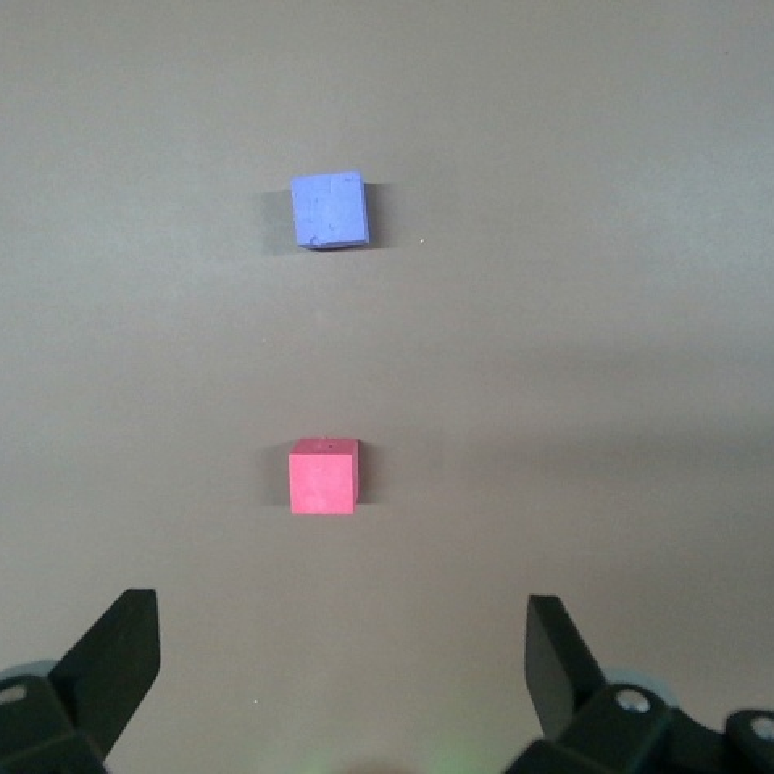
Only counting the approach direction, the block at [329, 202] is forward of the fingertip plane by 39.8 centimeters.
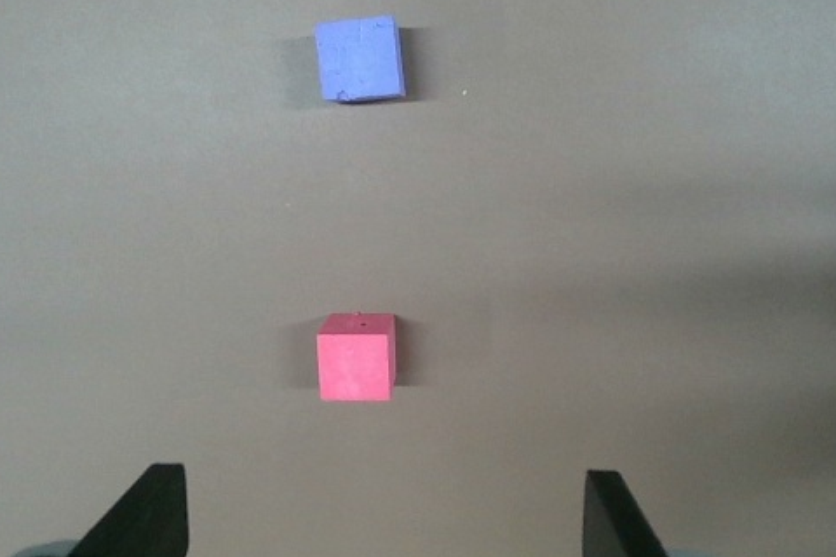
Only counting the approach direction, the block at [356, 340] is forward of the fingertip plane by 39.6 centimeters.
